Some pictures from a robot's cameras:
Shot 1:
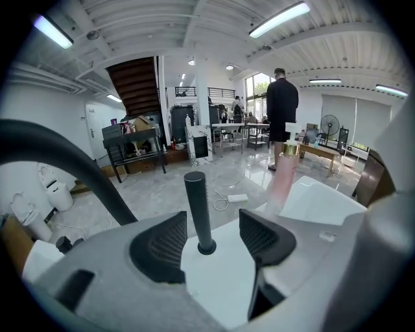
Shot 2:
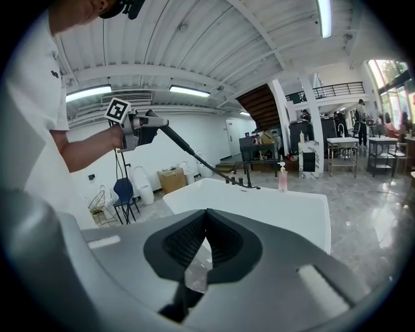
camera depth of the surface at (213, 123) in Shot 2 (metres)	4.31
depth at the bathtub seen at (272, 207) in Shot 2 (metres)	0.72
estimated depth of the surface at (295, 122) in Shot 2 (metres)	1.99
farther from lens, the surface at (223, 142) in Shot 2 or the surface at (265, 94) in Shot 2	surface at (223, 142) in Shot 2
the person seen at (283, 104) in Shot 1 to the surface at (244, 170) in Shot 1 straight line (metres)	1.24
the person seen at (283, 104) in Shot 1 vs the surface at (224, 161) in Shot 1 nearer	person seen at (283, 104) in Shot 1
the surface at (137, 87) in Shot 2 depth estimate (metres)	1.69
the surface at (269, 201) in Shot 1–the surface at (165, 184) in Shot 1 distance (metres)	1.49
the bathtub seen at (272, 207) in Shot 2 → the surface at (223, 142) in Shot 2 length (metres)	4.14
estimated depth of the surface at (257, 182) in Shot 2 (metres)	2.20
